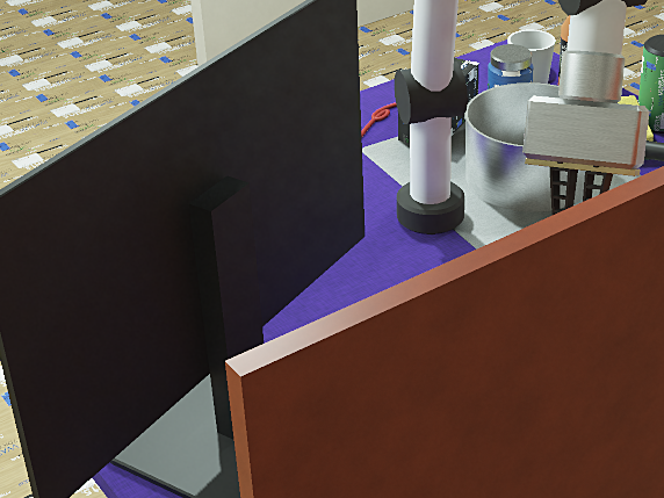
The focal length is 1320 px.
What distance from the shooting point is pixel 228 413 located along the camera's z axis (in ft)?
4.270

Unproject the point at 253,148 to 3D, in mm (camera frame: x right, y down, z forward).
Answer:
(-73, -94, 1238)

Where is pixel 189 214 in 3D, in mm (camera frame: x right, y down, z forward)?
(-126, -31, 1184)

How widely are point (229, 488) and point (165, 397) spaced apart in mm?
109

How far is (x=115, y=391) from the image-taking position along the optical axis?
1169 mm

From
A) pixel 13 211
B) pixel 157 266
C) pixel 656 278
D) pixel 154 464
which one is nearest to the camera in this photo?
pixel 13 211

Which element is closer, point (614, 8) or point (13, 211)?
point (13, 211)

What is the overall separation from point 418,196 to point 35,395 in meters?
0.659

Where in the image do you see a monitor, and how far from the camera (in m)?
(173, 255), 1.182 m

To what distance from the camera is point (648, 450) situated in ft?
3.970

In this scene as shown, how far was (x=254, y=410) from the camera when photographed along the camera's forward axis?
2.901 ft

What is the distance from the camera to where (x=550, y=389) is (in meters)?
1.073

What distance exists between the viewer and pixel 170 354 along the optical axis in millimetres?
1222

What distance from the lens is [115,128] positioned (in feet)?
3.500

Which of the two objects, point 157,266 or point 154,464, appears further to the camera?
point 154,464

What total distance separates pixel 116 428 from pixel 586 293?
437 mm

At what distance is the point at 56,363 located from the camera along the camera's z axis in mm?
1091

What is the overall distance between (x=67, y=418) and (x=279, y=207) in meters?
0.308
